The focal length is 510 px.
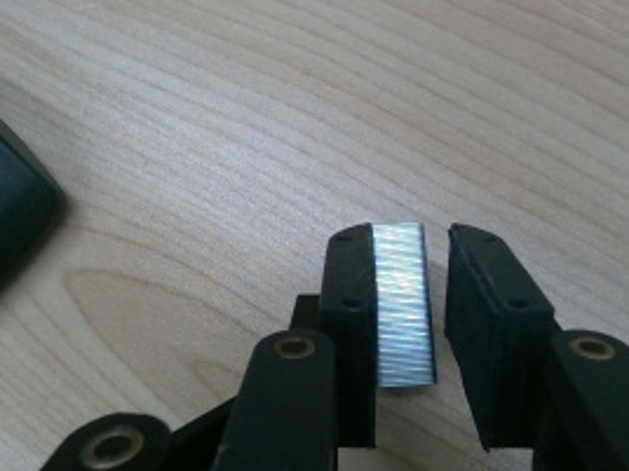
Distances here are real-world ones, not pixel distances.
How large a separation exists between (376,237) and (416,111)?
49 millimetres

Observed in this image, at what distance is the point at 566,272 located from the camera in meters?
0.115

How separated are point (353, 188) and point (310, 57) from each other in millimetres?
40

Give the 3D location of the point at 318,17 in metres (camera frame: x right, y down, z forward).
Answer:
(0.001, -0.061, 0.142)

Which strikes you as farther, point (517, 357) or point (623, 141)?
point (623, 141)

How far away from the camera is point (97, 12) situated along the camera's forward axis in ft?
0.491

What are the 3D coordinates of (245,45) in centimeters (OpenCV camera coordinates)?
(-1.8, -5.2, 14.2)

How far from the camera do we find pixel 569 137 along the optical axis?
0.124 metres

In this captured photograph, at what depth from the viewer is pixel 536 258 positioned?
0.117 metres

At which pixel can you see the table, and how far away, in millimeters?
(578, 94), 127 millimeters

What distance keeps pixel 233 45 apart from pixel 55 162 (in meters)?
0.056

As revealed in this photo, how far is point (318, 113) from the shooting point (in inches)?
5.26

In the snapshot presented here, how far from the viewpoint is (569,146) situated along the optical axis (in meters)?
0.124

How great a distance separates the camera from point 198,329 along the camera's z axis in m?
0.122

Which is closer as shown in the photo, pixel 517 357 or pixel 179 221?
pixel 517 357

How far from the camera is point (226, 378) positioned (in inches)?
4.65

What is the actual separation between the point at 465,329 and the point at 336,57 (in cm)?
8.6
